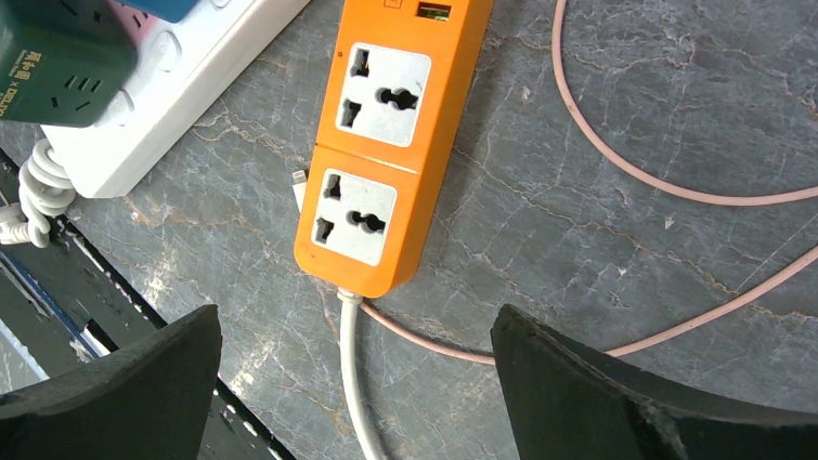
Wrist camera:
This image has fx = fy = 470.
Input: To shrink the gap between the green cube adapter at (34, 58) and the white power strip at (196, 53), which way in the picture should the green cube adapter at (34, 58) be slid, left or right? Format: JSON
Output: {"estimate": "right"}
Input: To increase the gap between the white power strip at (196, 53) and the green cube adapter at (34, 58) by moving only the white power strip at (196, 53), do I sweep it right or left in the image? Format: JSON
Output: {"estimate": "right"}
